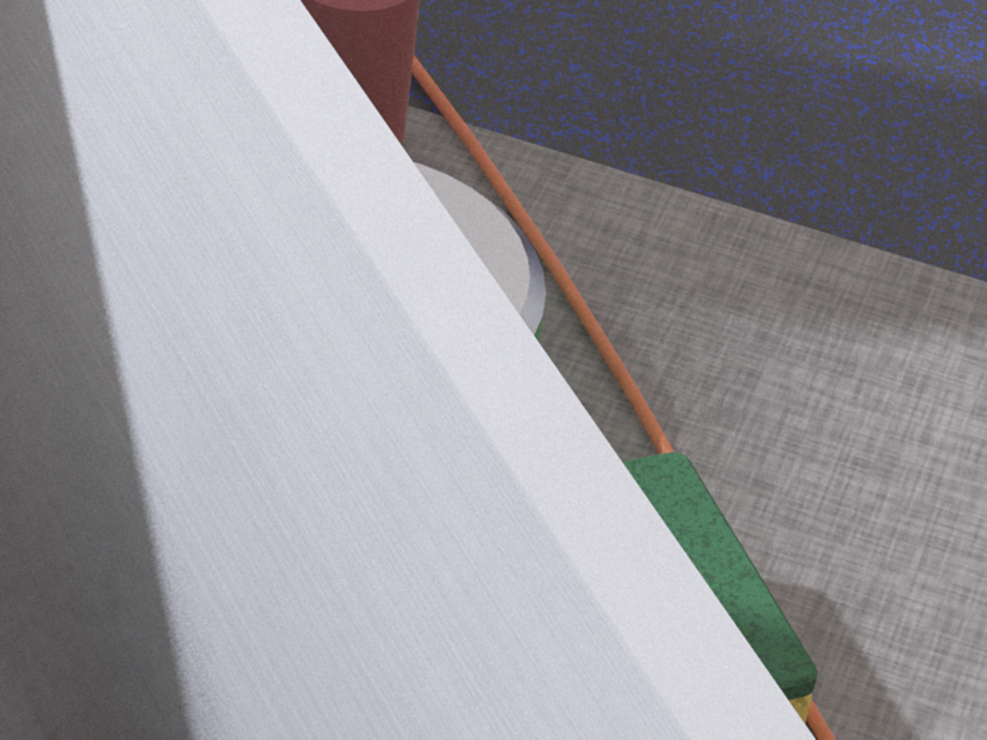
**Question:** How much distance lies between the spot at (900, 60) and the spot at (229, 584), point to point?
[A] 64.0 cm
[B] 173.5 cm
[C] 38.8 cm
[D] 105.3 cm
**Answer:** C

**Question:** What's the distance to the spot at (122, 687) from the camera position?
[A] 57.9 cm
[B] 115.0 cm
[C] 14.7 cm
[D] 29.1 cm
**Answer:** A

**Question:** Along the viewing direction, how far away is the spot at (722, 735)?
[A] 36.8 cm
[B] 22.9 cm
**Answer:** A

**Question:** In the actual world, the spot at (524, 723) is how far from the spot at (168, 533)?
[A] 6.4 cm
[B] 3.0 cm
[C] 13.6 cm
[D] 1.4 cm
**Answer:** C

